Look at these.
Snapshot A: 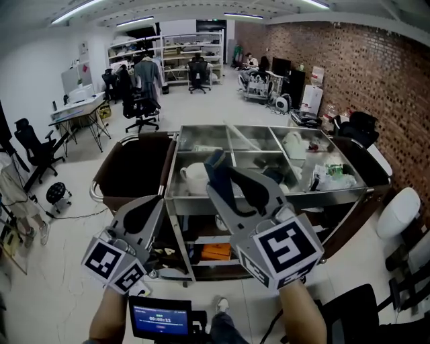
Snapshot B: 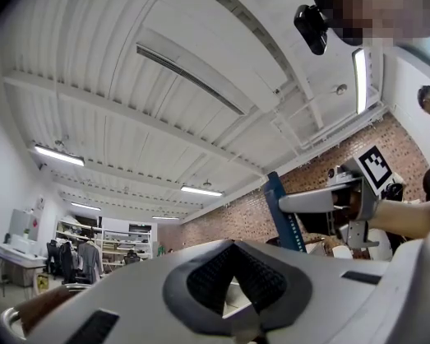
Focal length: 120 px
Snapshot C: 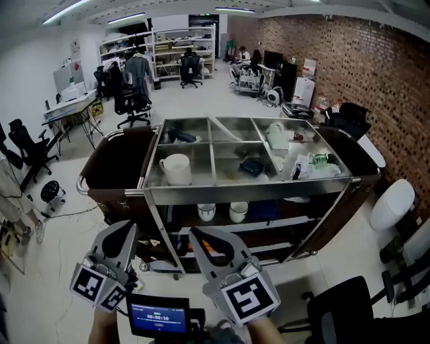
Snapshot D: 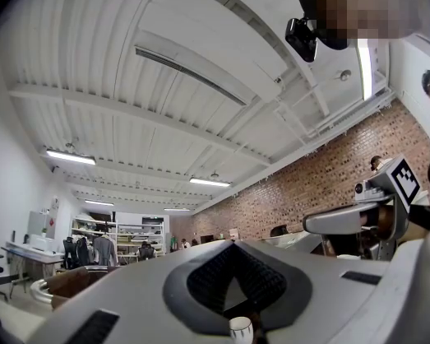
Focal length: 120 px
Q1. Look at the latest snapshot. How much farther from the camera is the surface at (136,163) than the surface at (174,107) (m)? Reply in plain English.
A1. Roughly 1.03 meters farther from the camera.

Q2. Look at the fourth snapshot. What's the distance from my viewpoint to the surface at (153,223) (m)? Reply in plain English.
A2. Close to 4.24 meters.

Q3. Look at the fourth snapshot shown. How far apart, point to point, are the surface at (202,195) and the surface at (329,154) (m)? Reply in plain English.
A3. That's roughly 3.99 meters.

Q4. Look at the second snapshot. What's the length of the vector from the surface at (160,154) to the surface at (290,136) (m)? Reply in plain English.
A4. It's about 2.59 meters.

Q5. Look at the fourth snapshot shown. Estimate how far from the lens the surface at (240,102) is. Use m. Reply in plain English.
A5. Estimated at 1.46 meters.

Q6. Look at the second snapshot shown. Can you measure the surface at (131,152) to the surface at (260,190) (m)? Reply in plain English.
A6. approx 3.12 meters

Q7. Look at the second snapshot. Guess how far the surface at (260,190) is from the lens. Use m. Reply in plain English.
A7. 3.14 meters.

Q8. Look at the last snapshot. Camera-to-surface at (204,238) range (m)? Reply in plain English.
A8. About 3.37 meters.

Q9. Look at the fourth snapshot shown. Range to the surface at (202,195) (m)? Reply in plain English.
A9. Around 4.49 meters.

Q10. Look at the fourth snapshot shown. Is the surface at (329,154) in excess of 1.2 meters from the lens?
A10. yes

